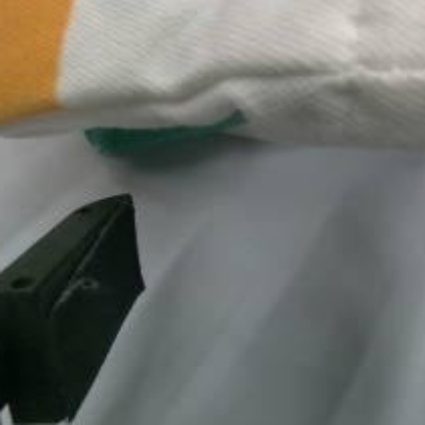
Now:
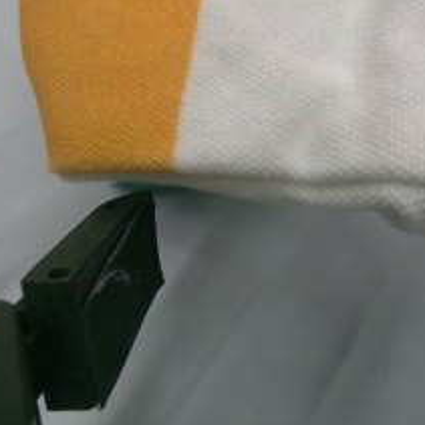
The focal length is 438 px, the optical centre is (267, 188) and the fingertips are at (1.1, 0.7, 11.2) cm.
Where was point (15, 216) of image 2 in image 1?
[8, 181]
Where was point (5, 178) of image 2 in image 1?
out of view
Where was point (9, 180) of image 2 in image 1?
[1, 148]
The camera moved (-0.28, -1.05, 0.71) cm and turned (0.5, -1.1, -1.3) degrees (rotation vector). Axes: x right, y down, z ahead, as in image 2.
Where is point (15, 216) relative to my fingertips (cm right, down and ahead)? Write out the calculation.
Same point in image 1: (8, 181)
Lens distortion: small
Corrected for the turn = (8, 181) rotated by (-0.5, 1.1, 1.3) degrees = (19, 179)
Parallax in y = 179 - 216 = -37 px
Pixels from centre = 179 - 188 = -9 px
Depth = (focal length × move down - pixels from centre × move ahead) / parallax = (438 × (-1.05) - (-9) × 0.71) / (-37) = (-459.9 - (-6.39)) / (-37) = -453.51 / (-37) = 12.3 cm
Right of the camera = (x - centre x) × depth / focal length = (15 - 267) × 12.3 / 438 = -7.1 cm
Down from the camera = (y - centre y) × depth / focal length = (216 - 188) × 12.3 / 438 = 0.8 cm
From the fingertips = (right, down, depth) - fingertips = (-7.1, 0.8, 12.3) - (1.1, 0.7, 11.2) = (-8.2, 0.1, 1.1) cm
Would closing now pinch that exact spot? no
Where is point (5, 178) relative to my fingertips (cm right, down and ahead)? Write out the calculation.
Same point in image 1: out of view, so can't triangulate
Estimated depth ≈ 12.7 cm
Right of the camera = (x - centre x) × depth / focal length = (5 - 267) × 12.7 / 438 = -7.6 cm
Down from the camera = (y - centre y) × depth / focal length = (178 - 188) × 12.7 / 438 = -0.3 cm
From the fingertips = (right, down, depth) - fingertips = (-7.6, -0.3, 12.7) - (1.1, 0.7, 11.2) = (-8.7, -1.0, 1.5) cm
Would closing now pinch that exact spot? no
